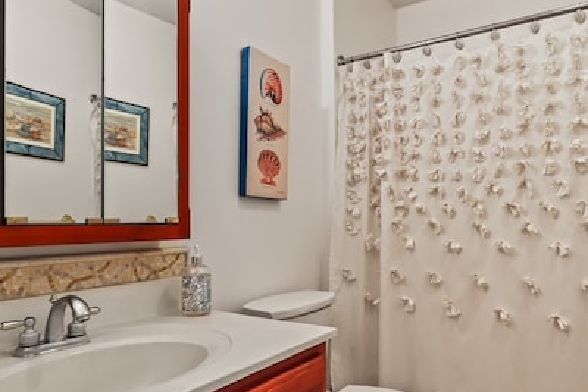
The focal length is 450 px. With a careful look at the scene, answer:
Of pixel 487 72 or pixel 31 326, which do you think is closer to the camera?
pixel 31 326

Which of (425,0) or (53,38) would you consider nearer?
(53,38)

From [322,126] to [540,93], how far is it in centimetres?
98

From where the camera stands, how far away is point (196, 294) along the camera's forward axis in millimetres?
1340

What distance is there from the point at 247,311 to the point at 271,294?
22cm

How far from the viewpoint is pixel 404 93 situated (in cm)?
203

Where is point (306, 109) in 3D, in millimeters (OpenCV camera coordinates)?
(62, -412, 2147)

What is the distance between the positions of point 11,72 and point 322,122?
1459 millimetres

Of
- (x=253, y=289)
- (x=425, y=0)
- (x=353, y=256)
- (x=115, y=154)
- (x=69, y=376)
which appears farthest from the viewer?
(x=425, y=0)

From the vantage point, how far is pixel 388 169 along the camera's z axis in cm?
202

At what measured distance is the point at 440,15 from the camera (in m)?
2.78

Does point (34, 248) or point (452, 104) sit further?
point (452, 104)

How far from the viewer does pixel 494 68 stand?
1.83 meters

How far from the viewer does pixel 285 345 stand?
3.42 ft

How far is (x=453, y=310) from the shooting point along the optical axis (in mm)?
1867

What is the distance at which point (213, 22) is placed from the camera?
1622 millimetres

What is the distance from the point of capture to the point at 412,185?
1.98 m

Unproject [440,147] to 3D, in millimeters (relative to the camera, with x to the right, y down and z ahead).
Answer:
(630, -208, 1921)

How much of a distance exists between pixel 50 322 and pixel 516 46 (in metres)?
1.84

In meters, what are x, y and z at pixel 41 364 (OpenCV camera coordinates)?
(-0.51, 0.34, 0.93)

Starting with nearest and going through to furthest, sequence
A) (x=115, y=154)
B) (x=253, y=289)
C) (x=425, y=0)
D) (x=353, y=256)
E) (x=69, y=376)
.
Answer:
1. (x=69, y=376)
2. (x=115, y=154)
3. (x=253, y=289)
4. (x=353, y=256)
5. (x=425, y=0)

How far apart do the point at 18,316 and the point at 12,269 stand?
0.35 feet

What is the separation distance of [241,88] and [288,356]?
3.47 ft
